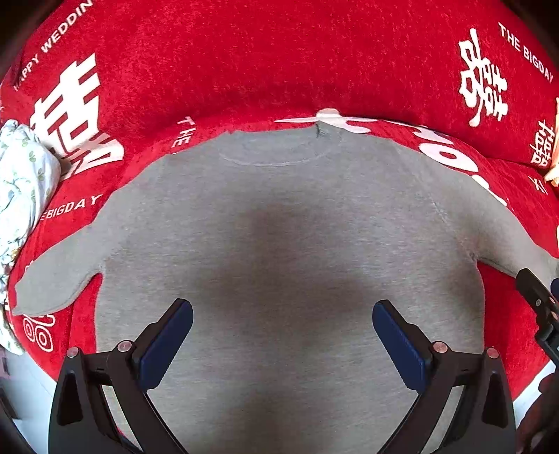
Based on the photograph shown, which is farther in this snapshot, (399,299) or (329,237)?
(329,237)

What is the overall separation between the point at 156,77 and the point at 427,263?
430mm

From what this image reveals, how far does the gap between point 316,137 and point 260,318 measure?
23.5cm

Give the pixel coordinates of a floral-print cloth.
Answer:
[20, 181]

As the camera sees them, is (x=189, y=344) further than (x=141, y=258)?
No

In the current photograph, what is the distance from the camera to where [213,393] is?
136 millimetres

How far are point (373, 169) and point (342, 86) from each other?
0.463 ft

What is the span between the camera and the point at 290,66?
0.225m

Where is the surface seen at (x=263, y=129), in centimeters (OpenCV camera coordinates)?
(-2.7, -16.7, 30.0)

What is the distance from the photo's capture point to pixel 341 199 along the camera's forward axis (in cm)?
21.0

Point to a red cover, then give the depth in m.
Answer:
(262, 63), 0.221 m

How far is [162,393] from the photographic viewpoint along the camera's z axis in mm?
135

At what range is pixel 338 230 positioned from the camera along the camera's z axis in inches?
7.61

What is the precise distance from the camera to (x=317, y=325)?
0.156 metres

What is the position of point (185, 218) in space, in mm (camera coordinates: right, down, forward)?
(-102, -21, 213)

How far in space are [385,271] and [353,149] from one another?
0.531 ft

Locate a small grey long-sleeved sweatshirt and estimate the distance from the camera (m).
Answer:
(280,226), 0.200 m

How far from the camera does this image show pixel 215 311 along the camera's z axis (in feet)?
0.544

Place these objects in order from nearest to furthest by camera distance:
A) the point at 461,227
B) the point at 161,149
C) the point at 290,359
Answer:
the point at 290,359 → the point at 461,227 → the point at 161,149

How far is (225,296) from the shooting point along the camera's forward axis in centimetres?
17.1
